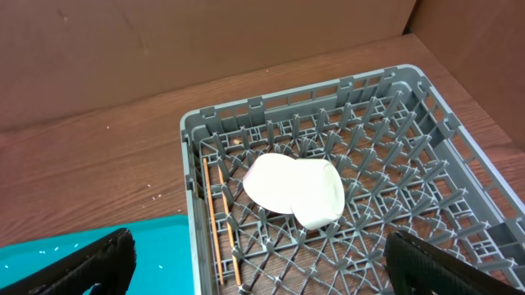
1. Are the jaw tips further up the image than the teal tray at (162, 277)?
Yes.
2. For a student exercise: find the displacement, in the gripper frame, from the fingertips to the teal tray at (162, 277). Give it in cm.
Left 17.1 centimetres; down 32.7 centimetres; forward 25.1 centimetres.
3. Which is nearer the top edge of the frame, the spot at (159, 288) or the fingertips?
The fingertips.
